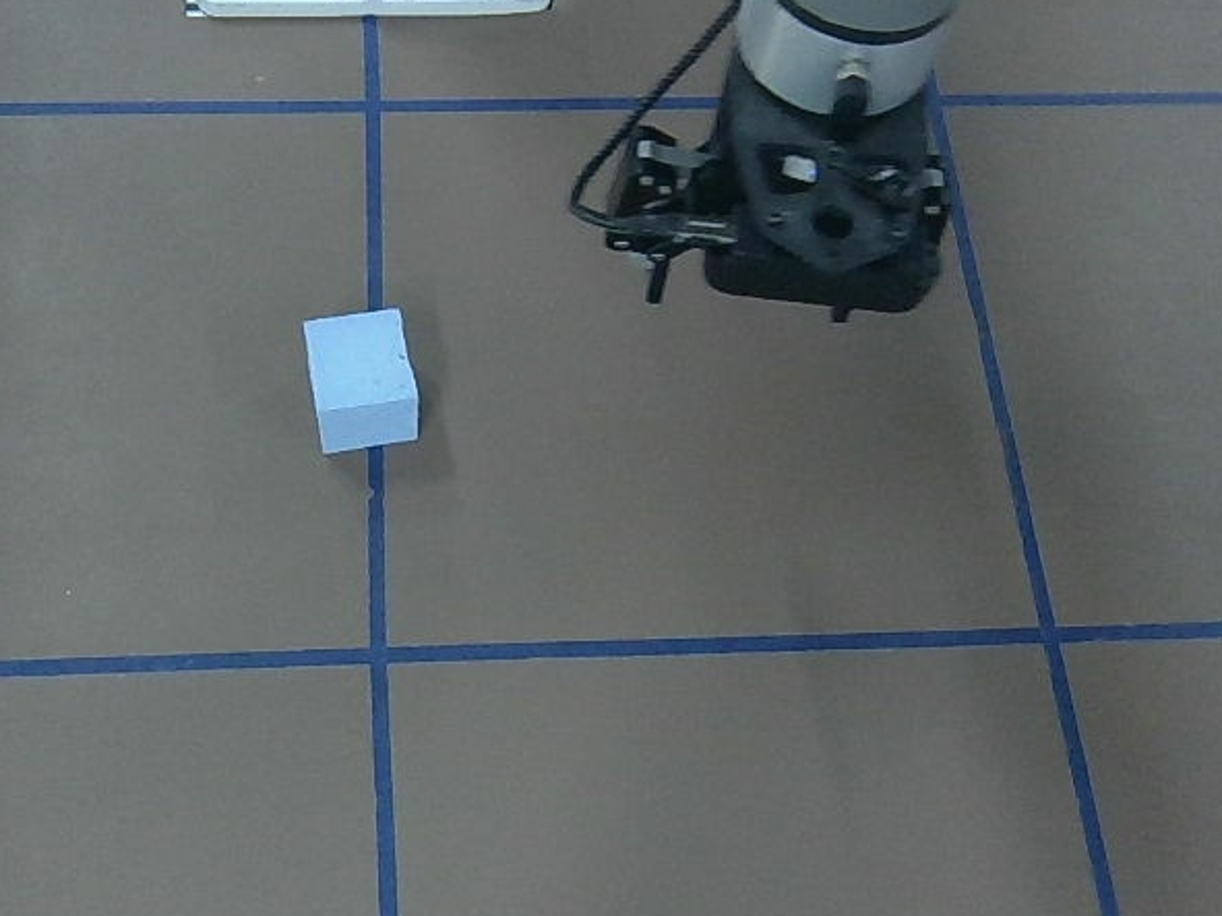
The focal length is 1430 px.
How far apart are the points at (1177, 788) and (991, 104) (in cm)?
48.9
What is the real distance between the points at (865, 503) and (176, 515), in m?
0.422
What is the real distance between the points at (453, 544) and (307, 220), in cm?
25.2
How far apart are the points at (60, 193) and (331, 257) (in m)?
0.188
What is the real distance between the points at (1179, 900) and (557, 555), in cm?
39.7
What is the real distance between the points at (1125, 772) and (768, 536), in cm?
24.2
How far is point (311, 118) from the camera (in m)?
0.991
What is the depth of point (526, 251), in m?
0.959
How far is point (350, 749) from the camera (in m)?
0.812
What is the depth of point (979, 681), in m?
0.845
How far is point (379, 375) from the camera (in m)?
0.844
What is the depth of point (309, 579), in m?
0.851
